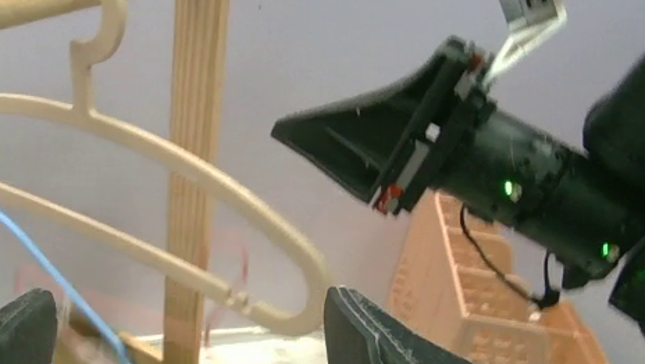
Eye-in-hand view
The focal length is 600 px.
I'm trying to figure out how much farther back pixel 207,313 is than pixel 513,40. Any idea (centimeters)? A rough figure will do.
55

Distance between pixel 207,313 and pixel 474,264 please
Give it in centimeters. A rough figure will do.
39

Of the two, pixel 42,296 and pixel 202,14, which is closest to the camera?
pixel 42,296

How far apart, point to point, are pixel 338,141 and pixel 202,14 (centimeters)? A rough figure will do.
21

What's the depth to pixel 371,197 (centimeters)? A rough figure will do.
37

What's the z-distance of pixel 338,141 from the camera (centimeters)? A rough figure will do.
38

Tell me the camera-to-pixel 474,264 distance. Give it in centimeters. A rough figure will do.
78

